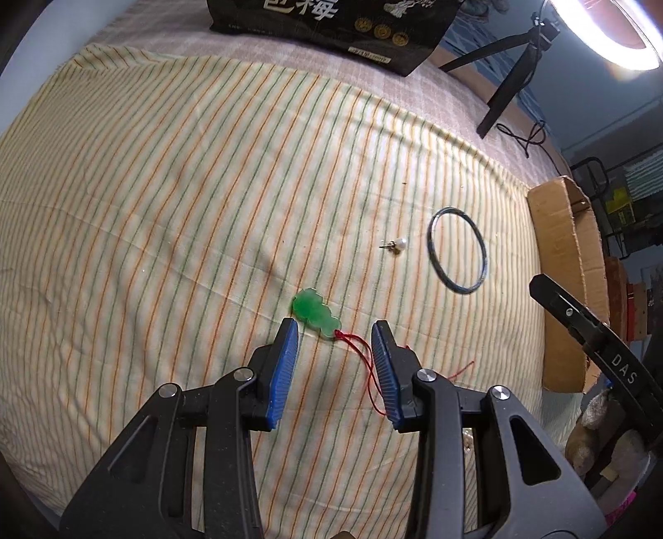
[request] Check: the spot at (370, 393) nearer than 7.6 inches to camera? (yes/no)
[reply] Yes
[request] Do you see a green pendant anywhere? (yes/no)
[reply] Yes
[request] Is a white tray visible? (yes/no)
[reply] No
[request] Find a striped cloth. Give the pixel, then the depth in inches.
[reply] (166, 207), 4.8 inches
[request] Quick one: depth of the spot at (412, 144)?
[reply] 7.6 inches
